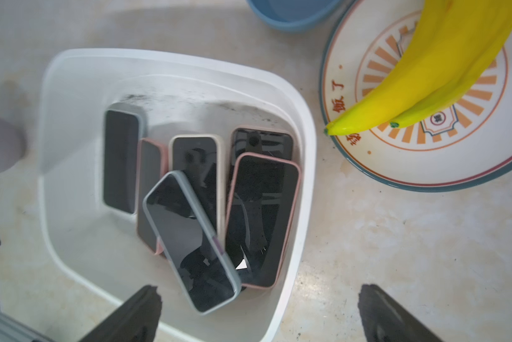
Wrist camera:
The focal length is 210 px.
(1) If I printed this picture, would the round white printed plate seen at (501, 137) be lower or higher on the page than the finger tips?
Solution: higher
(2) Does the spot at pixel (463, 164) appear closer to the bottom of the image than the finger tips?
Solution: nope
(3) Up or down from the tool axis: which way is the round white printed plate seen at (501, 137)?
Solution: up
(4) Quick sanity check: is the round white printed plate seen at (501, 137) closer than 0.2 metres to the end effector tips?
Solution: nope
